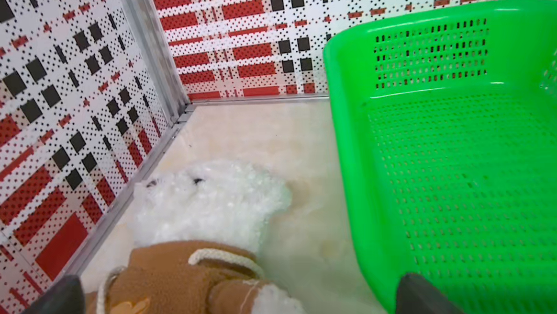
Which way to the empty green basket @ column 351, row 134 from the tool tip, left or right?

right

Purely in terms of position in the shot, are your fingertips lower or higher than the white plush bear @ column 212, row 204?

lower

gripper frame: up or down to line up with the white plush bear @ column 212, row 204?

down

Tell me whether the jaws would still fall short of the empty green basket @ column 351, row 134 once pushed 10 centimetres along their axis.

yes

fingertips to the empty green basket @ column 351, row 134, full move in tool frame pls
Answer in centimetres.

right by 9.1 centimetres, then down by 4.7 centimetres, then forward by 16.2 centimetres

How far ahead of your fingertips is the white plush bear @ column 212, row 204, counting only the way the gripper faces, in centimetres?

13.1 centimetres

